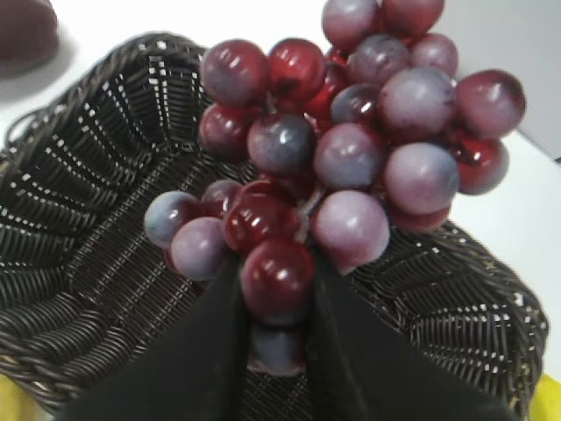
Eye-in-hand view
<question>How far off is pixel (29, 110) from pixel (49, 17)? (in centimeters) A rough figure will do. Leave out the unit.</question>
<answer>7</answer>
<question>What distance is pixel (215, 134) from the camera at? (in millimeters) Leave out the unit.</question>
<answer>129</answer>
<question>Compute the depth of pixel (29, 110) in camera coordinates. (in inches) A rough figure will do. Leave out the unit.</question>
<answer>13</answer>
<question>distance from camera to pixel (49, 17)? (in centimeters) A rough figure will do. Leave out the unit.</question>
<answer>31</answer>
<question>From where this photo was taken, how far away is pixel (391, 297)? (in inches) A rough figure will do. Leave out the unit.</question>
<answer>12</answer>
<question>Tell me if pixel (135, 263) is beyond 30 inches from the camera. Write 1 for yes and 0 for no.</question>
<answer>0</answer>
